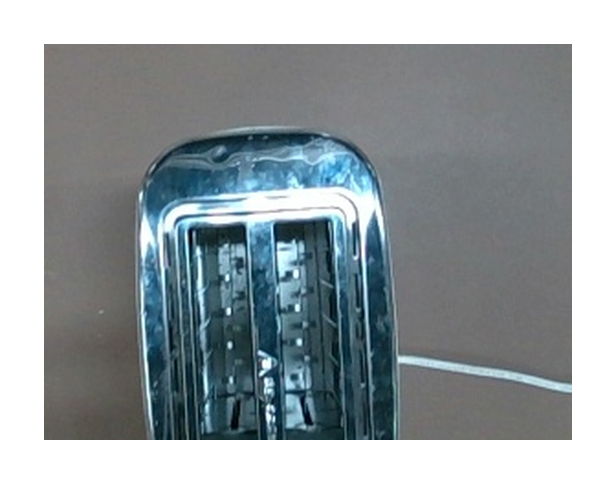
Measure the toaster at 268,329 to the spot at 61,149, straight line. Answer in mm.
approx. 286 mm
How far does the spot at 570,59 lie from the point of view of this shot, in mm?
approx. 623 mm
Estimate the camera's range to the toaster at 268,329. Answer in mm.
approx. 428 mm
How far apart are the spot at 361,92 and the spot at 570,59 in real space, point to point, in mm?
approx. 178 mm
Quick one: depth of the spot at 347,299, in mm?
approx. 434 mm
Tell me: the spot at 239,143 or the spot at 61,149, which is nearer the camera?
the spot at 239,143
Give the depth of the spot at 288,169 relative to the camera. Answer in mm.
approx. 424 mm
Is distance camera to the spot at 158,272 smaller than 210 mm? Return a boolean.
false
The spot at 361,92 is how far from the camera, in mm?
approx. 612 mm
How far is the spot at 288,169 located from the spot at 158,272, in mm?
approx. 100 mm
